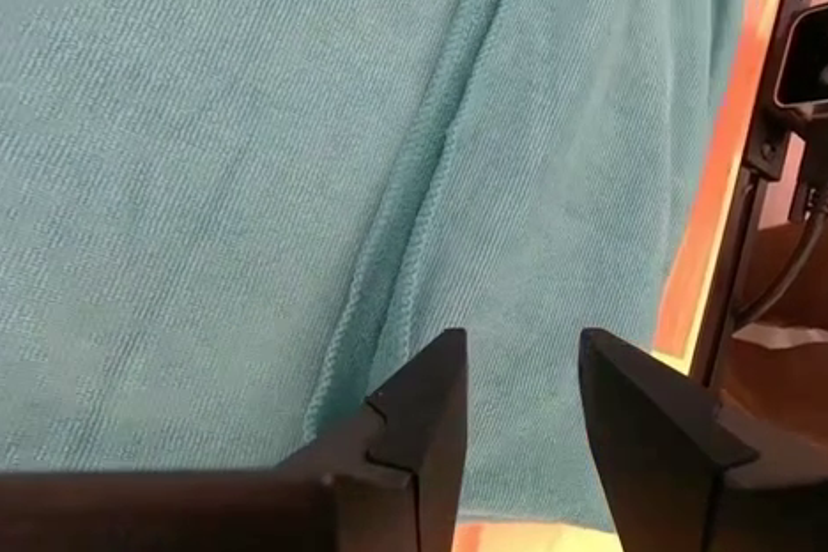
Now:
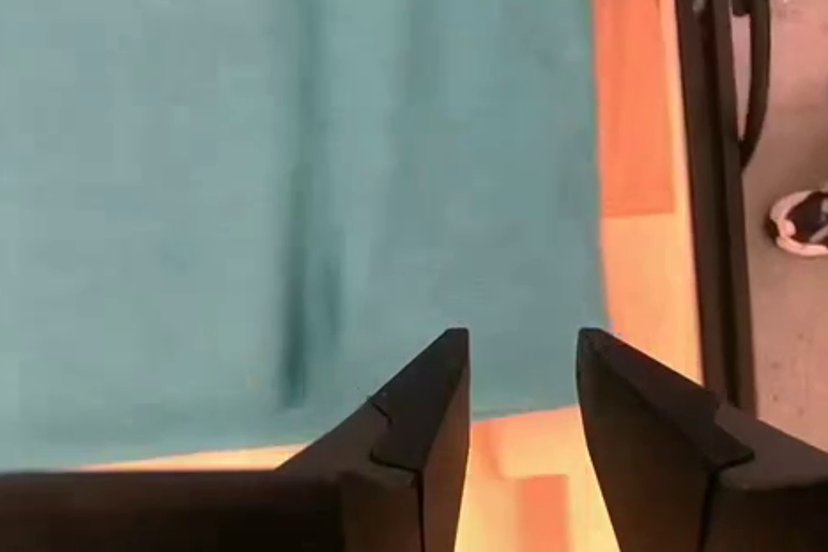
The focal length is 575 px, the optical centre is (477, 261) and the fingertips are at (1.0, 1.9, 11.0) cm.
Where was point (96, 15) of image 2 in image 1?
out of view
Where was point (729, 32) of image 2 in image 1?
[757, 223]
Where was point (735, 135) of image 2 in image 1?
[737, 307]
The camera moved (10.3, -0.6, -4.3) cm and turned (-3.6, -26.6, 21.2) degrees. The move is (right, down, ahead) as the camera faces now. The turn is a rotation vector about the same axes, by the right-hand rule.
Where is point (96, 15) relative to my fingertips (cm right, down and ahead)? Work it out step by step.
In image 1: out of view, so can't triangulate
Depth by eye ≈ 19.4 cm
Right of the camera ≈ -13.0 cm
Down from the camera ≈ -8.5 cm
From the fingertips = (right, down, depth) − fingertips = (-13.0, -8.5, 19.4) − (1.0, 1.9, 11.0) = (-14.0, -10.4, 8.4) cm
Between the fingers? no
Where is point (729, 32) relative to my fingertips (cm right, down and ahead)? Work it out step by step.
In image 1: (757, 223)
Lens distortion: small
Without the rotation = (757, 223) rotated by (3.6, 26.6, -21.2) degrees = (1162, -51)
Disparity in x = 1162 − 729 = 433 px
Pixels from centre = 1162 − 477 = 685 px
Depth = (focal length × move right − pixels from centre × move ahead) / disparity = (575 × 10.3 − 685 × (-4.3)) / 433 = (5922.5 − (-2945.5)) / 433 = 8868 / 433 = 20.5 cm
Right of the camera ≈ 9.1 cm
Down from the camera ≈ -8.3 cm
From the fingertips = (right, down, depth) − fingertips = (9.1, -8.3, 20.5) − (1.0, 1.9, 11.0) = (8.1, -10.2, 9.5) cm
Between the fingers? no
